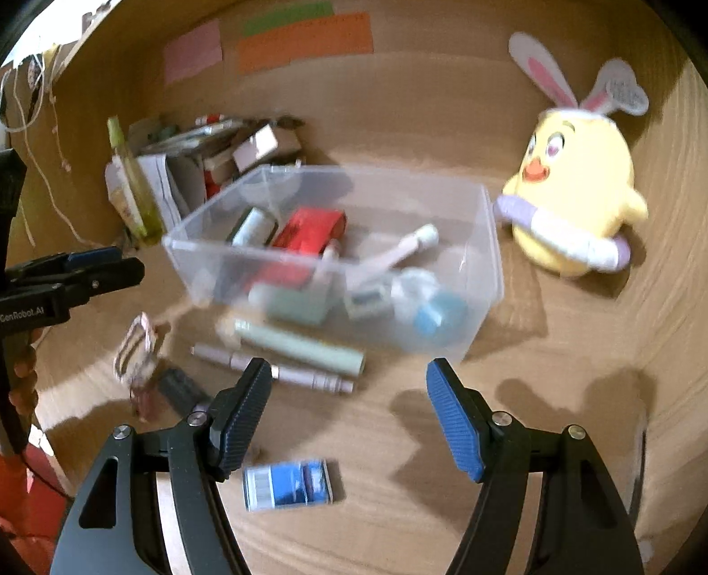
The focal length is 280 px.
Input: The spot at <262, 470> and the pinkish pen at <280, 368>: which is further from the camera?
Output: pinkish pen at <280, 368>
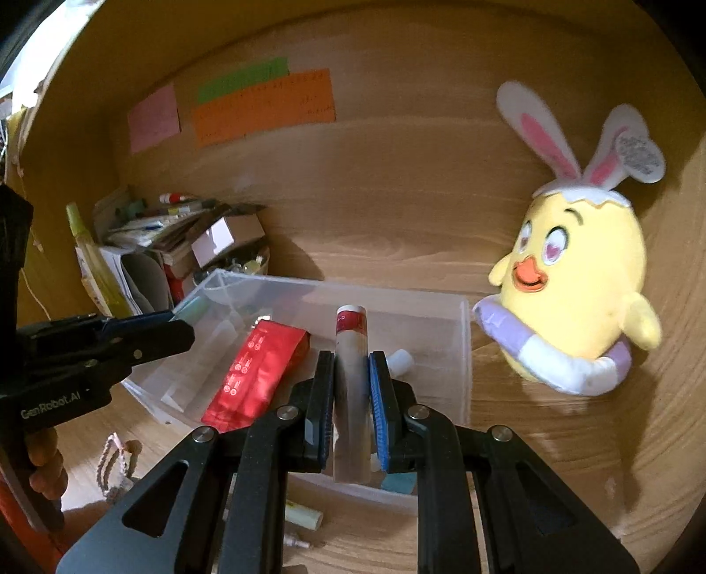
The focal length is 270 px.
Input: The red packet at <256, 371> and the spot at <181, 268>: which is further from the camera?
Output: spot at <181, 268>
